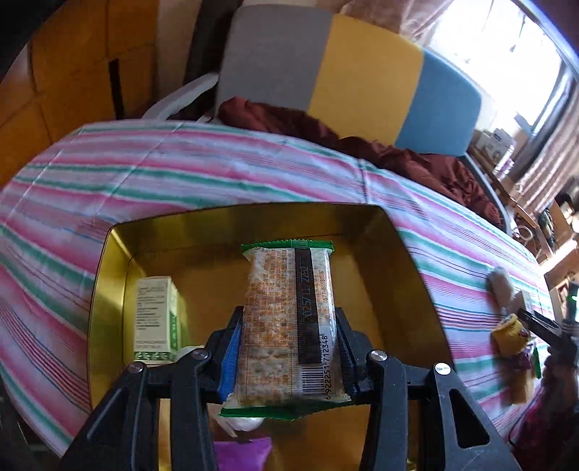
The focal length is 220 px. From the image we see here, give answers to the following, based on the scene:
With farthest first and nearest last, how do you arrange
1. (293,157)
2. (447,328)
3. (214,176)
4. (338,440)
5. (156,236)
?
(293,157)
(214,176)
(447,328)
(156,236)
(338,440)

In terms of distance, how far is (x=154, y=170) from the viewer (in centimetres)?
26.7

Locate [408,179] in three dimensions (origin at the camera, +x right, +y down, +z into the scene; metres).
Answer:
(0.241, -0.148, 0.380)

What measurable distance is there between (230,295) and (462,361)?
0.948 feet

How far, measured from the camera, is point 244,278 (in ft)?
0.673

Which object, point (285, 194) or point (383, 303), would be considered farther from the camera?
point (285, 194)

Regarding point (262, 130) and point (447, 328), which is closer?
point (447, 328)

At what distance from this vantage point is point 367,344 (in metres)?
0.084

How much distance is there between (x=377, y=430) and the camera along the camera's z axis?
4.2 centimetres

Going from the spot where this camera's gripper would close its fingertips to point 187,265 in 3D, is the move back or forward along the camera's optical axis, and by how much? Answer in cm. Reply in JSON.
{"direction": "forward", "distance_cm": 7.0}

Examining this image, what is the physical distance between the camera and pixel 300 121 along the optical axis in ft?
1.398

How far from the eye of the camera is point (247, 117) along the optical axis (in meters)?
0.379

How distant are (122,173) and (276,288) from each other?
0.320 metres

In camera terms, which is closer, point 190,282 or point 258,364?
point 258,364

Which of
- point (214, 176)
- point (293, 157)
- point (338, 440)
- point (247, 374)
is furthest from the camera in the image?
point (293, 157)

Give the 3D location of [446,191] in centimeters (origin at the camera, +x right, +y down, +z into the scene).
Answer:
(36.1, -14.0, 39.7)

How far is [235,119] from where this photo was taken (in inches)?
14.74

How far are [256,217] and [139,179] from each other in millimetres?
205

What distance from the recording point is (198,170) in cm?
27.7

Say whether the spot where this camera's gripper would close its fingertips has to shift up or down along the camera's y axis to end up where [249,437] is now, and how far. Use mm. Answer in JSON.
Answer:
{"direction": "down", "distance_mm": 111}

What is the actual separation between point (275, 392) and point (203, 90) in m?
0.848

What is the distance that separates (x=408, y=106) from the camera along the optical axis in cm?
64.1

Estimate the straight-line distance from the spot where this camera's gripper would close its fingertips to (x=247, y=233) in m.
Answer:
0.109

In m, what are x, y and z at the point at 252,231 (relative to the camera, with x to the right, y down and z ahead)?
(-0.035, -0.021, 0.215)

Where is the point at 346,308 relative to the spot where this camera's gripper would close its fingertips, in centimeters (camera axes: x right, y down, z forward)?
(5.7, 1.9, 7.6)

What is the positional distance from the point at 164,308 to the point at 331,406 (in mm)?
134

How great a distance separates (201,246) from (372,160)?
341 mm
